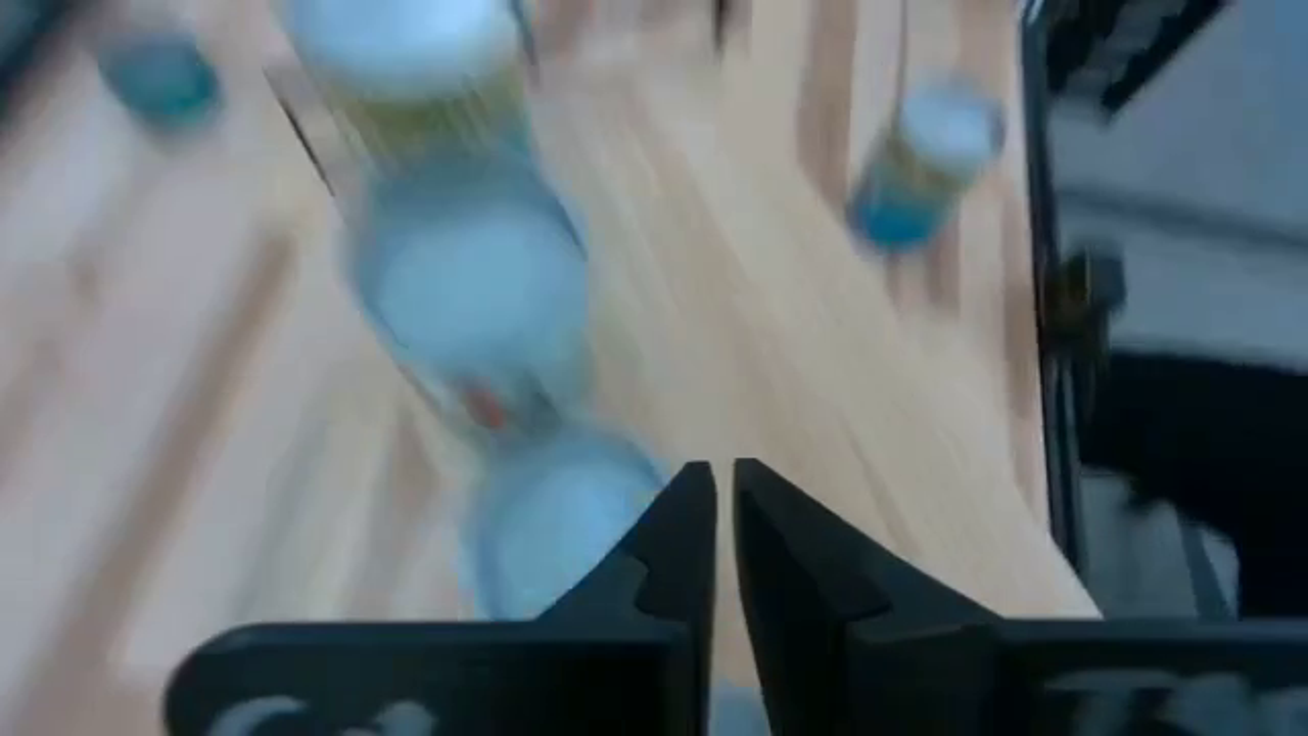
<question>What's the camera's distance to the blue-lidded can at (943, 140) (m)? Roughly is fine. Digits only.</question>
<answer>0.39</answer>
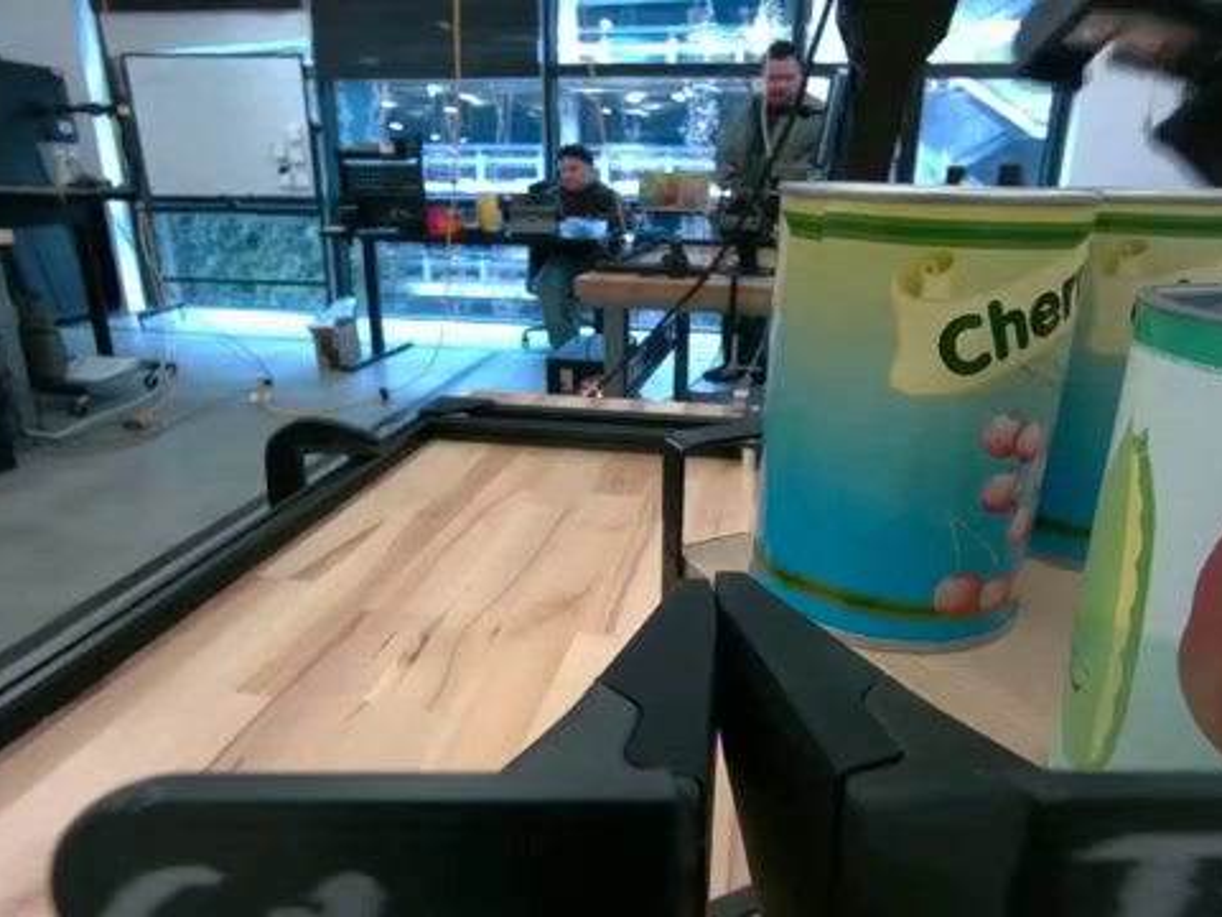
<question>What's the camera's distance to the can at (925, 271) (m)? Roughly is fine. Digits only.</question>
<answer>0.16</answer>
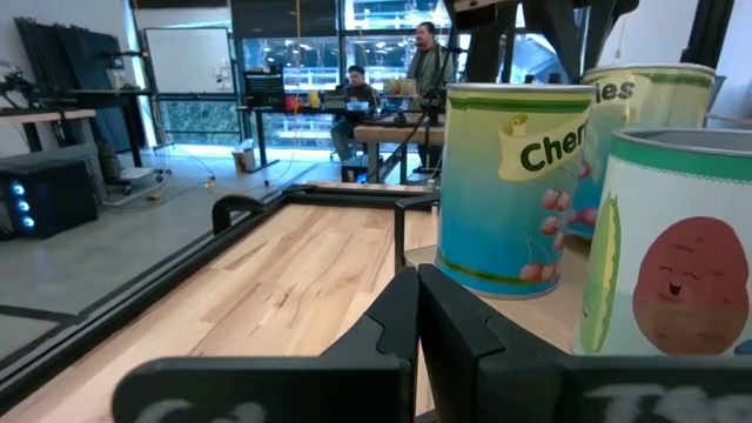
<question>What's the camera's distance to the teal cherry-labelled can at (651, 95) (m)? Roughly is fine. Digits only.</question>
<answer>0.20</answer>
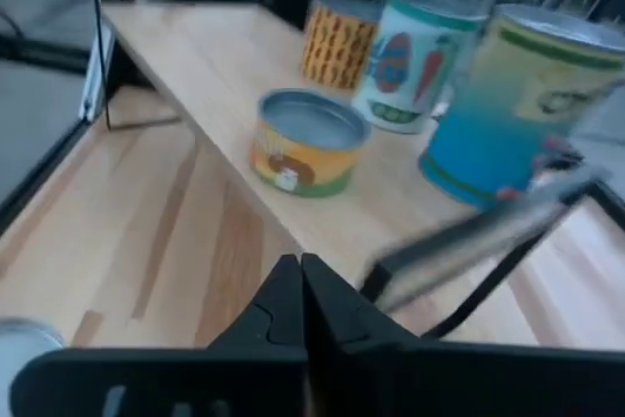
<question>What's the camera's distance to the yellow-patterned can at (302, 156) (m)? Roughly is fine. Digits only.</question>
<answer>0.19</answer>
